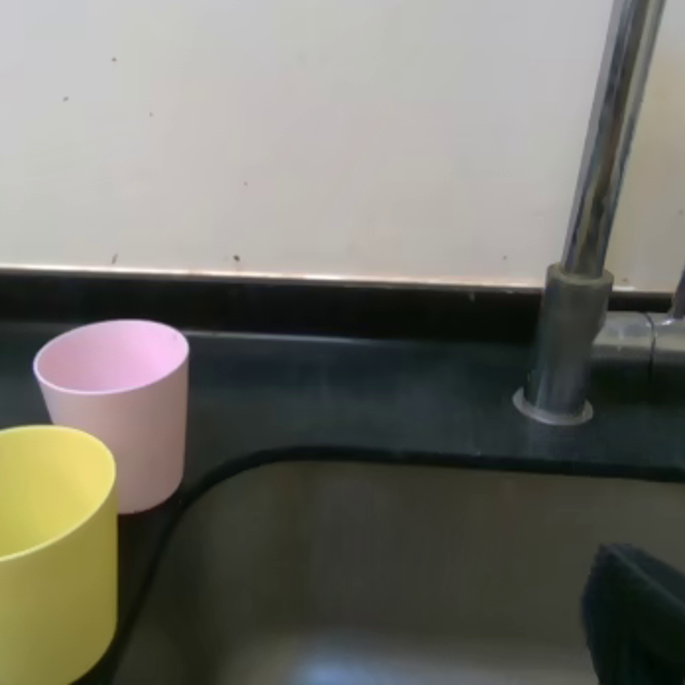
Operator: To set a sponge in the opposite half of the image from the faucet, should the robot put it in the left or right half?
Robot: left
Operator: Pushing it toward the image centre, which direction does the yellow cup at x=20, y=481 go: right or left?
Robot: right
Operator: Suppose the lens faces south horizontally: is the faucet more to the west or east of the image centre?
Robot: west
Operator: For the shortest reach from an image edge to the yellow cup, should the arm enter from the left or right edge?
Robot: left
